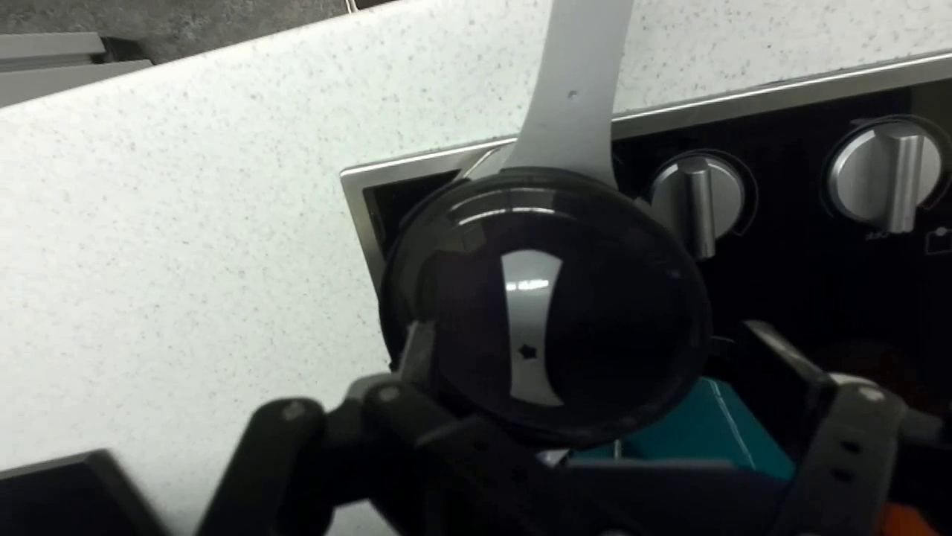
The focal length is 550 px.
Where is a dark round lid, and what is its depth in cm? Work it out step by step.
Position in the image: (550, 278)
Opposite edges: (401, 231), (697, 376)
Size in pixels = sqrt((697 - 401)**2 + (376 - 231)**2) = 330 px
Real size ~ 10.9 cm
Depth = focal length * real size / size in pixels = 550 * 10.9 / 330 = 18.2 cm
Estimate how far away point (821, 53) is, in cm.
22.1
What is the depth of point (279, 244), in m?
0.298
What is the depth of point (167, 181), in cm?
29.3
